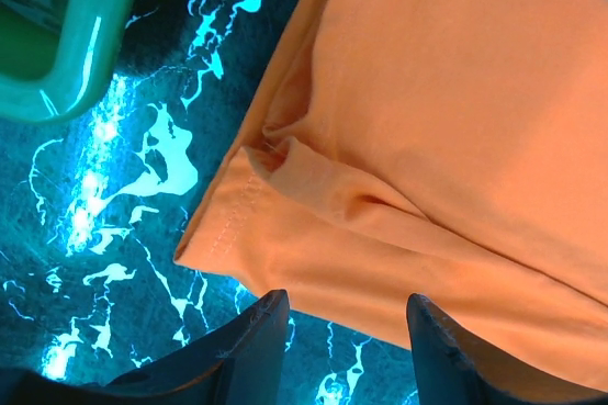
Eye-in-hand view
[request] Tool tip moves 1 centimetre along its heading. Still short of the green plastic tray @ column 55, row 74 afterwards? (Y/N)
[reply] Y.
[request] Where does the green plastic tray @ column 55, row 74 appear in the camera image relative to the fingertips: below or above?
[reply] Above.
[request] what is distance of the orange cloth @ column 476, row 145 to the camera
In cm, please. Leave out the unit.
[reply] 21.4
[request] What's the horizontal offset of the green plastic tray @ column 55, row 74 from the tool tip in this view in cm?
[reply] left by 7.4
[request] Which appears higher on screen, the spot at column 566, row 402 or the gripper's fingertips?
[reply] The gripper's fingertips.
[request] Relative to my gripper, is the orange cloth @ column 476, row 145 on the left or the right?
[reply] right
